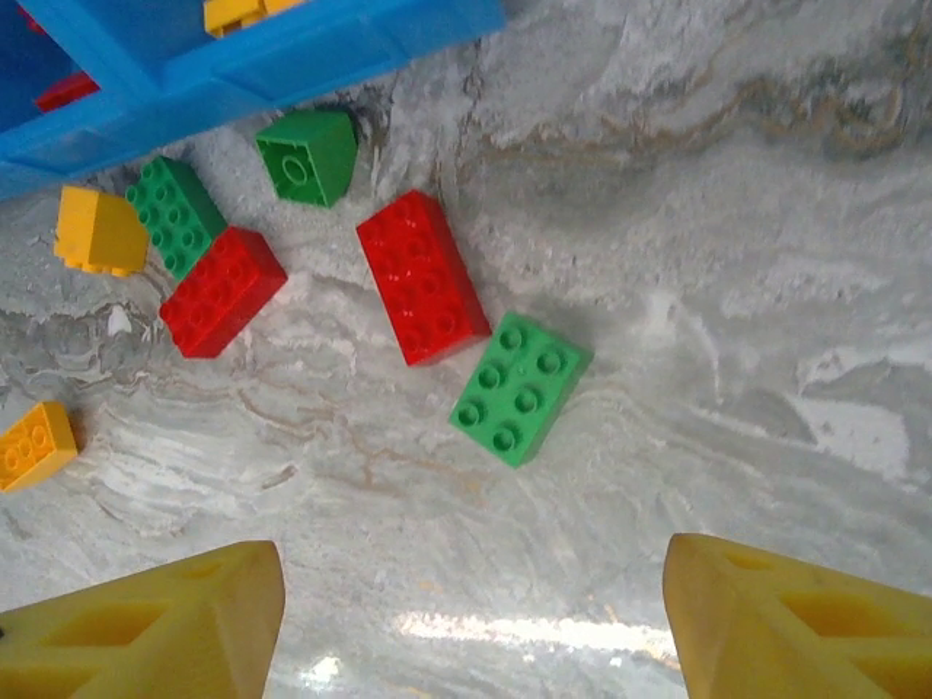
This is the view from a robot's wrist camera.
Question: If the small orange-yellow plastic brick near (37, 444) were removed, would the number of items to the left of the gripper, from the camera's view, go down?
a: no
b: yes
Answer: b

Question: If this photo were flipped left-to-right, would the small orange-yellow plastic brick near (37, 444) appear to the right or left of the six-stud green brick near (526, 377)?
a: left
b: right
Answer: b

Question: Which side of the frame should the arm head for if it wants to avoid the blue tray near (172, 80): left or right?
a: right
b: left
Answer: a

